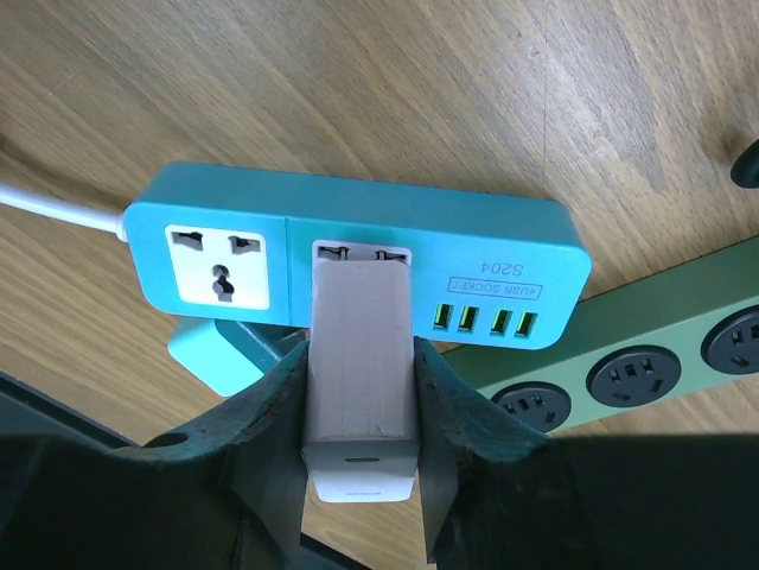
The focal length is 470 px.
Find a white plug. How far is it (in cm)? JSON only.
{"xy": [359, 430], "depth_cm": 11.0}
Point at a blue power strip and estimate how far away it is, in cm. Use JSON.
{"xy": [499, 261], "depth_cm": 15.6}
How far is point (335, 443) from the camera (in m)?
0.109
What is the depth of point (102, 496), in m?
0.041
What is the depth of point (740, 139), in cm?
15.7
